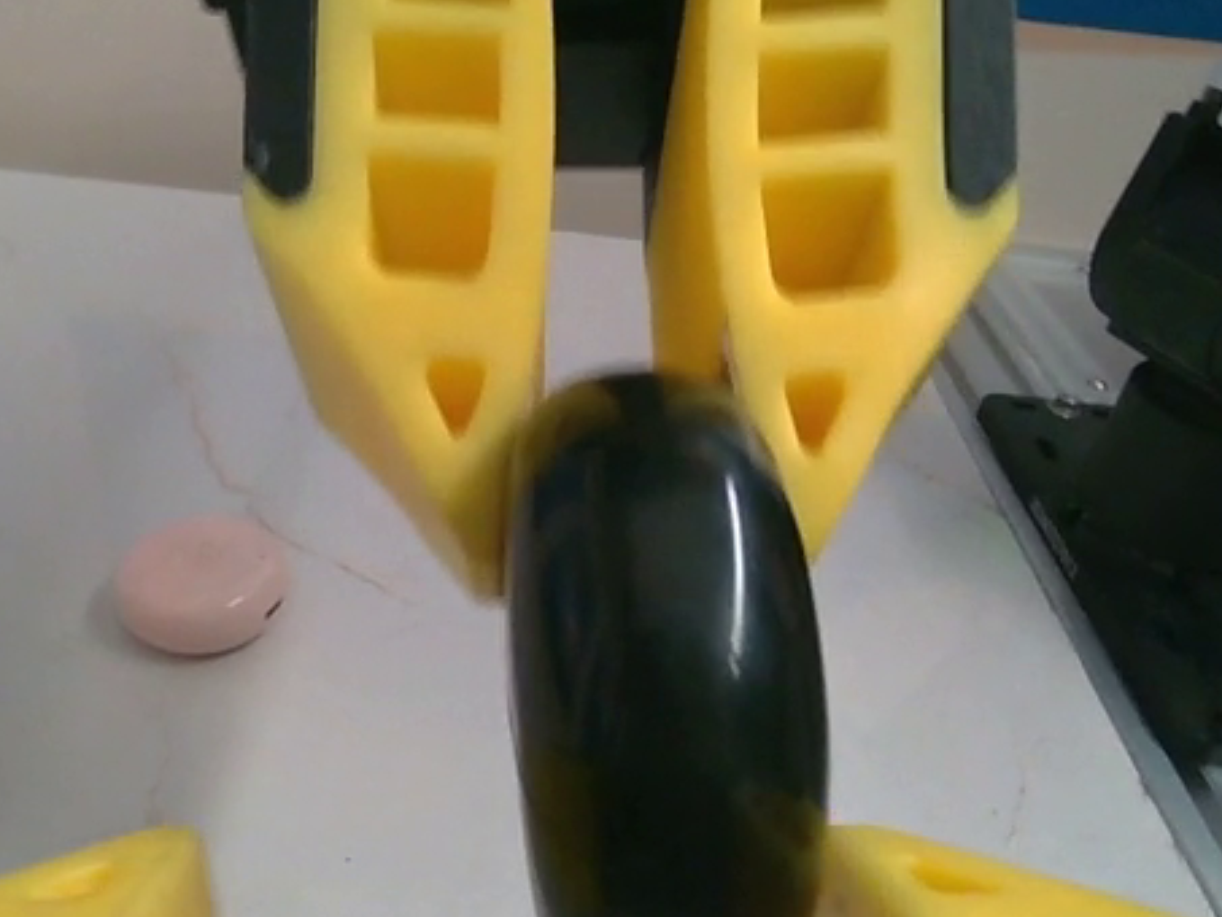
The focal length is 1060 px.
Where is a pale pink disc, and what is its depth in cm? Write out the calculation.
Location: (200, 586)
Edge pixels: (114, 586), (287, 586)
Size in pixels = 287 - 114 = 173 px
Physical size ≈ 4.9 cm
Distance from the camera = focal length * physical size / size in pixels = 1060 * 4.9 / 173 = 30.0 cm
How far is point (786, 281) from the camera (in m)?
0.097
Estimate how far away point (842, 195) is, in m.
0.089
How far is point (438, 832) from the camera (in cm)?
26.4
